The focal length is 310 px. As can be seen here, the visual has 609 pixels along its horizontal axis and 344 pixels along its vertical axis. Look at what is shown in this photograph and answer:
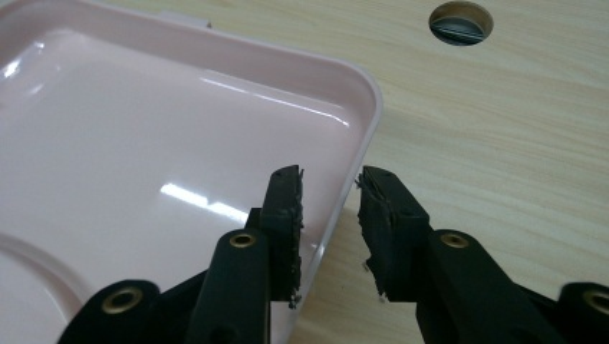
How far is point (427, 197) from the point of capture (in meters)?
0.208

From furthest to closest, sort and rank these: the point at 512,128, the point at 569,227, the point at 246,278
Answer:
the point at 512,128 → the point at 569,227 → the point at 246,278

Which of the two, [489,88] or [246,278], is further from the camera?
[489,88]

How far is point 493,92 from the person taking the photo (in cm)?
23.0

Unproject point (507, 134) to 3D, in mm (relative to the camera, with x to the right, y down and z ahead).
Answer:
(142, -26, 217)

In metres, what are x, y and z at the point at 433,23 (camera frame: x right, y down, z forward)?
(0.112, -0.128, 0.269)

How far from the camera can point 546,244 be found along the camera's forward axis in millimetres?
188

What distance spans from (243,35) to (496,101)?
0.216 meters

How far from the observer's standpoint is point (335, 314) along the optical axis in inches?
7.42

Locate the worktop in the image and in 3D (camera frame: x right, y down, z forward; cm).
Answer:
(503, 144), at (13.8, -1.9, 21.4)

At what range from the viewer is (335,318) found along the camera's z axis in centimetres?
18.8

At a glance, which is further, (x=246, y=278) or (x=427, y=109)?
(x=427, y=109)

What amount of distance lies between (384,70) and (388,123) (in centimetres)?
4.9

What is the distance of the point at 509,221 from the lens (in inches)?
7.68

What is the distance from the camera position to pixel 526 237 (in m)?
0.191

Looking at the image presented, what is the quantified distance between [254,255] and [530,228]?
198 mm

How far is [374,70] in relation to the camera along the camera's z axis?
251 mm

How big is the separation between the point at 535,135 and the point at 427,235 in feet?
0.640
